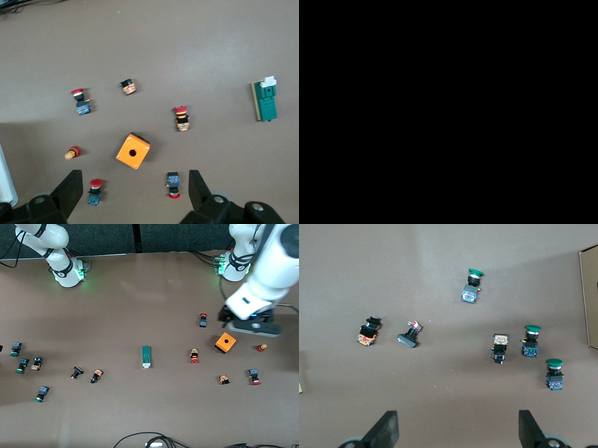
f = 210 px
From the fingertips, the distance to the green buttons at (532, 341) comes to 399 mm.
